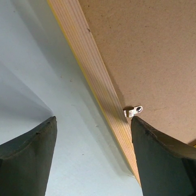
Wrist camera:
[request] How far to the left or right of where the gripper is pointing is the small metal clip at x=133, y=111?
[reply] Estimate: 37 millimeters to the right.
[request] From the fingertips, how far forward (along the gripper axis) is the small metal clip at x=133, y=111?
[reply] Around 12 millimeters to go.
